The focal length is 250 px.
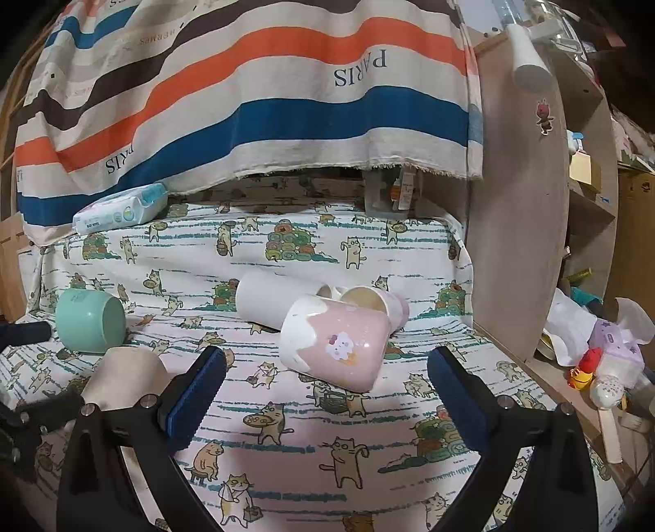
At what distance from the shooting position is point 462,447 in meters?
0.155

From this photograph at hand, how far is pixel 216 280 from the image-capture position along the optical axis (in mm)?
382

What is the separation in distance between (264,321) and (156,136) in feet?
1.318

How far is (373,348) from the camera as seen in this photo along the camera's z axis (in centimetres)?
20.3

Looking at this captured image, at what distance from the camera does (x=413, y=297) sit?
1.376 feet

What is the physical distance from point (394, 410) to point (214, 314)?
30.3 cm

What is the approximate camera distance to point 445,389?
90 mm

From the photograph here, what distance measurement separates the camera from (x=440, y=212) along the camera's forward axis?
0.416 metres

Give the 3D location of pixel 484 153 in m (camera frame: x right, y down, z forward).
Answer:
(0.257, -0.201, 0.317)

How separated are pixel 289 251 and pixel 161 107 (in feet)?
1.243

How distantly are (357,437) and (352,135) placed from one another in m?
0.394

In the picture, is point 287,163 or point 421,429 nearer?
point 421,429

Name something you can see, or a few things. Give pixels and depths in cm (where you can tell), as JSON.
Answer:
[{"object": "cat-print cloth", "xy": [327, 449], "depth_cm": 16.5}, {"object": "mint green cup", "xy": [90, 321]}, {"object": "striped cloth", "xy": [246, 102], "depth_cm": 27.9}, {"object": "white cup", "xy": [274, 303], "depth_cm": 31.0}]

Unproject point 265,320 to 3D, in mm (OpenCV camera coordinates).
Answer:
(-82, 59, 324)

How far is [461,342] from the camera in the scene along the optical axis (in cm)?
31.8

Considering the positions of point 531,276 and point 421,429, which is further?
point 531,276

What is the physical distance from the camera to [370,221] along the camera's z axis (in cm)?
38.3
